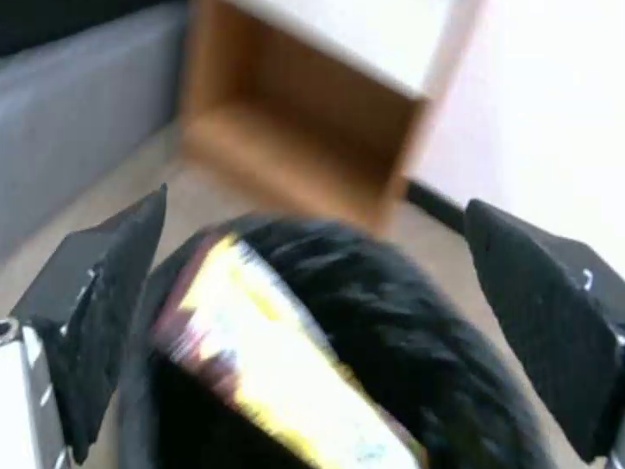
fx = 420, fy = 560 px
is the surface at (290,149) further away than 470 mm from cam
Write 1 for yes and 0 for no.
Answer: 1
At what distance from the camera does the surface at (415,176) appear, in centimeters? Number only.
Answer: 98
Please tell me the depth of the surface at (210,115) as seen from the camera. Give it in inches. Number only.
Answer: 31
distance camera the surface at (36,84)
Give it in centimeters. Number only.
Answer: 47
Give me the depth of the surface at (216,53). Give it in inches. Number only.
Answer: 29
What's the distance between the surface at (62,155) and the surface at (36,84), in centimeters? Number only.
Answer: 10
